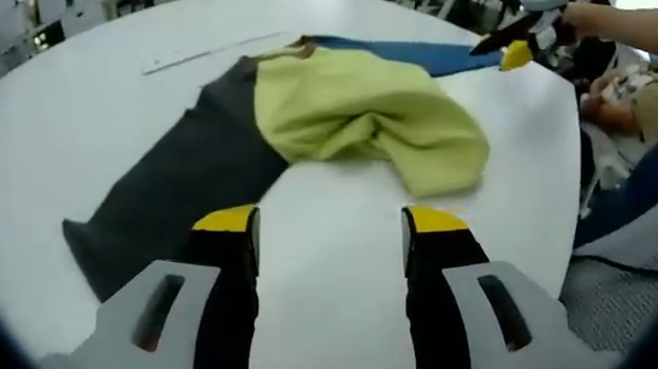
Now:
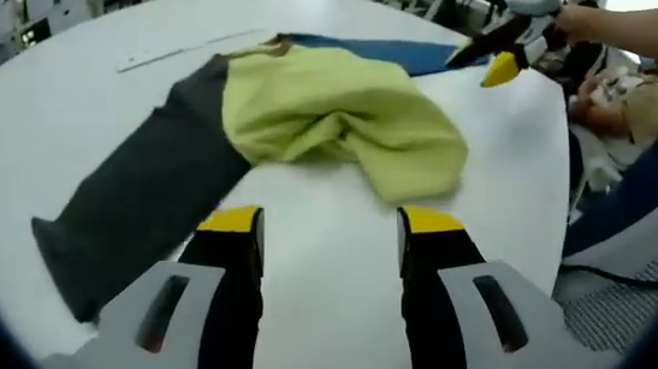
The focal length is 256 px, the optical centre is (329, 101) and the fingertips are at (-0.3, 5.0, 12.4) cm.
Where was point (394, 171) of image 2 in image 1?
[422, 168]
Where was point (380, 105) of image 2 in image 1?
[409, 106]
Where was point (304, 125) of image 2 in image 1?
[338, 125]
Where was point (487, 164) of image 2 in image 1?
[507, 161]
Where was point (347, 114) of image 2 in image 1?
[379, 115]
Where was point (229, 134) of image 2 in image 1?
[265, 134]
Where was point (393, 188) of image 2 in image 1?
[423, 184]
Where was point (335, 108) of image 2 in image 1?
[368, 109]
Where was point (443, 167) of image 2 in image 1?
[466, 165]
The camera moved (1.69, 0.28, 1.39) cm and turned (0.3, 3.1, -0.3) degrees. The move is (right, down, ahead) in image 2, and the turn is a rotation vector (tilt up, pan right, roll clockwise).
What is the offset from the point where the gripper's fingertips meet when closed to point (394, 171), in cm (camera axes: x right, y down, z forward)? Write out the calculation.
Same point in image 1: (422, 168)
Lens distortion: too large to triangulate
Depth by eye ≈ 19.0 cm
Right of the camera ≈ 5.1 cm
Down from the camera ≈ 5.5 cm
Offset = (right, down, depth) − fingertips = (5.1, 5.5, 19.0) − (-0.3, 5.0, 12.4) = (5.4, 0.5, 6.6) cm
Would closing now pinch that exact spot? no
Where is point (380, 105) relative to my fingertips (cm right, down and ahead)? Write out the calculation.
Same point in image 1: (409, 106)
Lens distortion: too large to triangulate
Depth by eye ≈ 20.0 cm
Right of the camera = (x − centre x) × depth ÷ focal length = (380 − 329) × 20.0 ÷ 256 = 4.0 cm
Down from the camera = (y − centre y) × depth ÷ focal length = (105 − 101) × 20.0 ÷ 256 = 0.3 cm
Offset = (right, down, depth) − fingertips = (4.0, 0.3, 20.0) − (-0.3, 5.0, 12.4) = (4.3, -4.7, 7.6) cm
Would closing now pinch that exact spot? no
